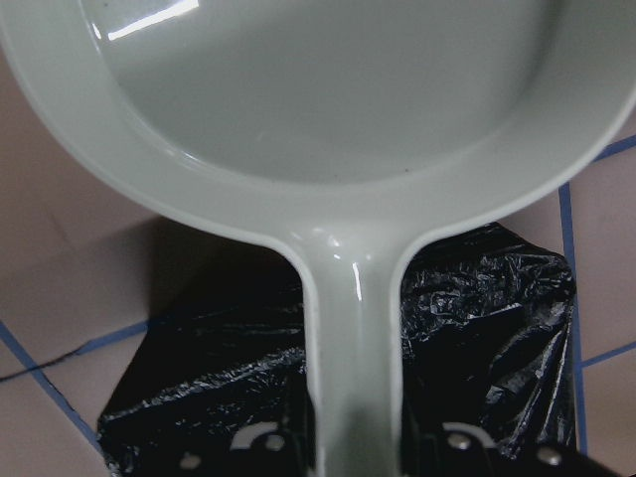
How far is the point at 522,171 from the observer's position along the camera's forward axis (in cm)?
16.6

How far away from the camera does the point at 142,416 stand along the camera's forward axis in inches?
11.58

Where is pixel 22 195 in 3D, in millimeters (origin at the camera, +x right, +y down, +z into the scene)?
(-213, -31, 330)

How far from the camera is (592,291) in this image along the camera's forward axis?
0.446 m

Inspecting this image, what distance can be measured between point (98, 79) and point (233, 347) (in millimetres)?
188

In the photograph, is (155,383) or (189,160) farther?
(155,383)

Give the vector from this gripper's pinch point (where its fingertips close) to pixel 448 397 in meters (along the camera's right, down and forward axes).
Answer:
(0.084, 0.060, 0.182)

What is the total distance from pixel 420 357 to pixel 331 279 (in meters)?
0.186

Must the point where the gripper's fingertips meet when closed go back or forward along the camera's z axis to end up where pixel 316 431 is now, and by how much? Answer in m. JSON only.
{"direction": "back", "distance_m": 0.020}

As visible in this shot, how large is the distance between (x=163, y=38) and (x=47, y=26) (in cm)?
4.5

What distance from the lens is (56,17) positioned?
167mm

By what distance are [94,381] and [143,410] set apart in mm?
143

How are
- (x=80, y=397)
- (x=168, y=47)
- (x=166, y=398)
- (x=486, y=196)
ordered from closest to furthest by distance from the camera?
(x=486, y=196) → (x=168, y=47) → (x=166, y=398) → (x=80, y=397)

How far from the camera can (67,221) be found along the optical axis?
34.2 centimetres

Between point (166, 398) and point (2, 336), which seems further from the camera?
point (2, 336)

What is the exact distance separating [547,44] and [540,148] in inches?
2.16

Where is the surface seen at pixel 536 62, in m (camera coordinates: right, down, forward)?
(0.092, -0.075, 0.196)

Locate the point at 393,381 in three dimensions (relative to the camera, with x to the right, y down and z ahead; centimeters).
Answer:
(2.3, 4.4, 14.3)

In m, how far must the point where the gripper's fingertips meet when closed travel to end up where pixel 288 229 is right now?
0.065

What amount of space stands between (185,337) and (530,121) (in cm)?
26.6

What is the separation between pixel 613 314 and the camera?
463mm

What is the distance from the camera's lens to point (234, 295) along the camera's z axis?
1.208 ft

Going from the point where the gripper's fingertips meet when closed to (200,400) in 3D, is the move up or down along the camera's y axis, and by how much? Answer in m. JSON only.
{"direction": "down", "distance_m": 0.046}

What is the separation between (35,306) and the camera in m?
0.368

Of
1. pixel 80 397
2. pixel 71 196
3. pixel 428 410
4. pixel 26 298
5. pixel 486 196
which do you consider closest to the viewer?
pixel 428 410

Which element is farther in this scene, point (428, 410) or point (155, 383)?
point (155, 383)

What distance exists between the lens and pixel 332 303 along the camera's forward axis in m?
0.150
